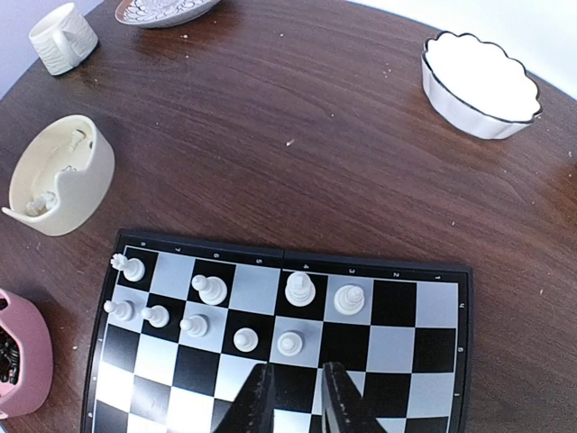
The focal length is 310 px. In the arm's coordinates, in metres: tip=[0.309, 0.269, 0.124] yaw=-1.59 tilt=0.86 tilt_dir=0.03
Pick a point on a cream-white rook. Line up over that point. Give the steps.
Cream-white rook: at (211, 288)
Spot straight below the gripper: (307, 364)
Gap right in the image ≈ -0.058 m
Gap up in the image ≈ 0.048 m
Image right, in the arm's axes = (cos(yaw), sin(yaw)) = (cos(-1.59), sin(-1.59)) = (-0.019, -1.000)
Image up, in the arm's axes = (-sin(yaw), cos(yaw)) = (1.000, -0.019)
Move = gap right × image right + gap up × image up = -0.058 × (-0.019, -1.000) + 0.048 × (1.000, -0.019) = (0.049, 0.057) m
Target = tip + move = (0.309, 0.269) + (0.049, 0.057) = (0.358, 0.326) m
Distance to move = √(0.049² + 0.057²) = 0.075 m
Lined up already (within 0.02 m)? 0.075 ≥ 0.02, so no
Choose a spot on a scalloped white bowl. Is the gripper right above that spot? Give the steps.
Scalloped white bowl: at (481, 89)
Spot straight below the gripper: (307, 364)
Gap right in the image ≈ 0.210 m
Gap up in the image ≈ 0.256 m
Image right, in the arm's axes = (cos(yaw), sin(yaw)) = (cos(-1.59), sin(-1.59)) = (-0.019, -1.000)
Image up, in the arm's axes = (-sin(yaw), cos(yaw)) = (1.000, -0.019)
Move = gap right × image right + gap up × image up = 0.210 × (-0.019, -1.000) + 0.256 × (1.000, -0.019) = (0.252, -0.215) m
Target = tip + move = (0.309, 0.269) + (0.252, -0.215) = (0.561, 0.054) m
Distance to move = √(0.252² + (-0.215)²) = 0.331 m
Lined up (within 0.02 m)? 0.331 ≥ 0.02, so no
